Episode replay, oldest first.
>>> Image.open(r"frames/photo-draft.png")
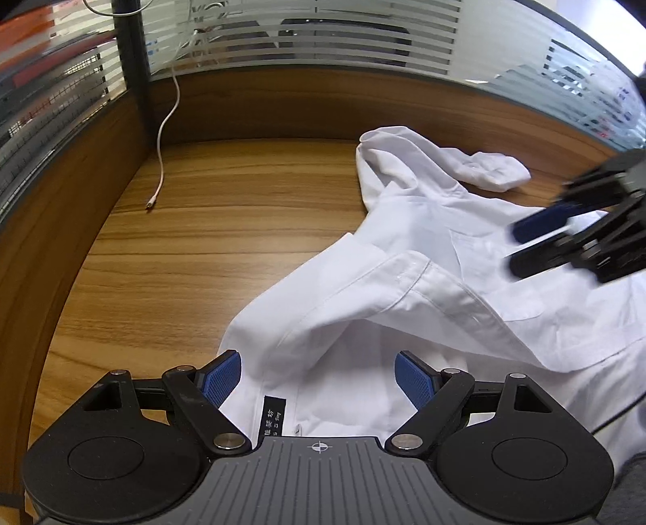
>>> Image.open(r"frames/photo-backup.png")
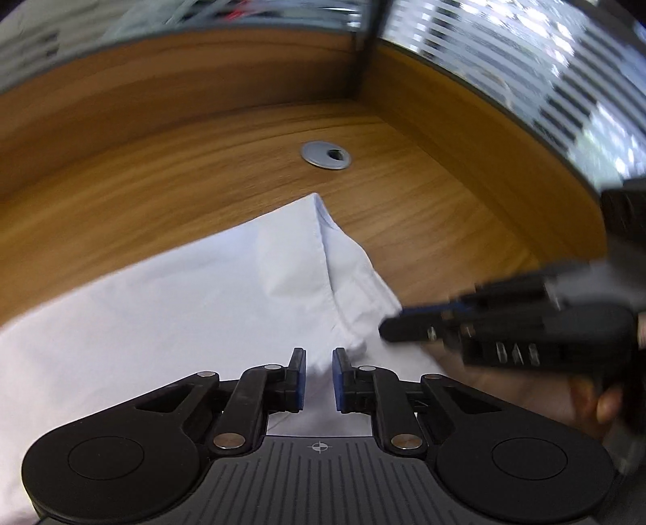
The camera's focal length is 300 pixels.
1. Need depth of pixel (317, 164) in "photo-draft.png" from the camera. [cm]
41.9
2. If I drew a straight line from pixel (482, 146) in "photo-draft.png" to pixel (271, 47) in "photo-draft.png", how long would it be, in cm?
38.6
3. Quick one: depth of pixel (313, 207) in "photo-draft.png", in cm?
36.3
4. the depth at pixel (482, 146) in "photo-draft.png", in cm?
44.4
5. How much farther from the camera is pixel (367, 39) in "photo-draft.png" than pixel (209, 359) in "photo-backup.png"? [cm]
15.9
